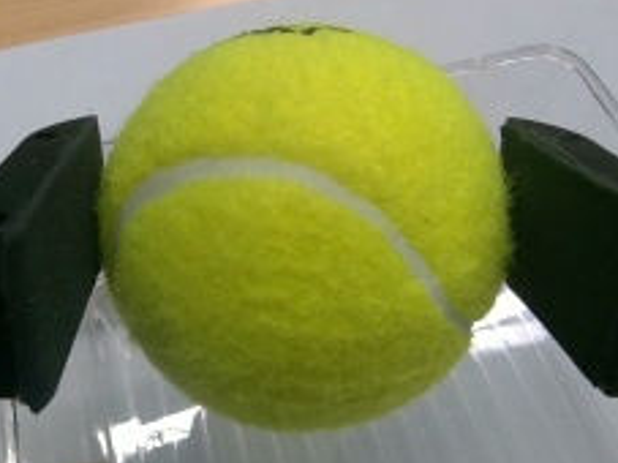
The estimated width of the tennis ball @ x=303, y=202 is 2.1in.
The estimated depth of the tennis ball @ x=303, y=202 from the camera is 2.5in.
